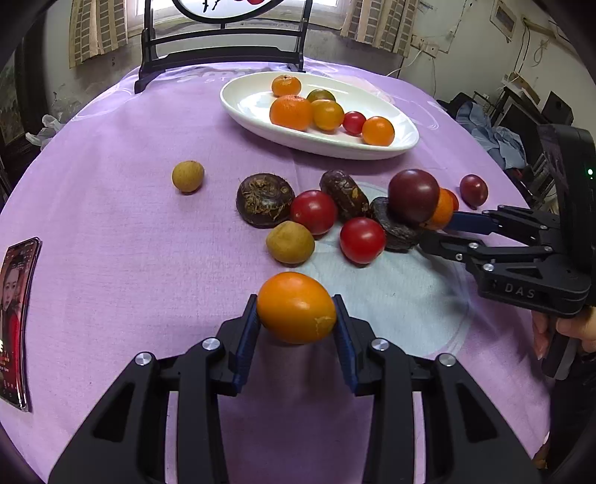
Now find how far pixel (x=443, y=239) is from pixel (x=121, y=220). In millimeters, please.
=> Roughly 246 mm.
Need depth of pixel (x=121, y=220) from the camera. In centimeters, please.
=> Roughly 14.1 cm.
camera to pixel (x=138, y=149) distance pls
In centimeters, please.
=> Roughly 18.9 cm.
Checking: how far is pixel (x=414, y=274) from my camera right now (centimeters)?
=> Roughly 15.4 cm.
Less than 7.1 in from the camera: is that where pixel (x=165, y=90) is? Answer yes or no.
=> No.
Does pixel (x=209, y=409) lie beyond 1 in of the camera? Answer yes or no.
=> Yes.
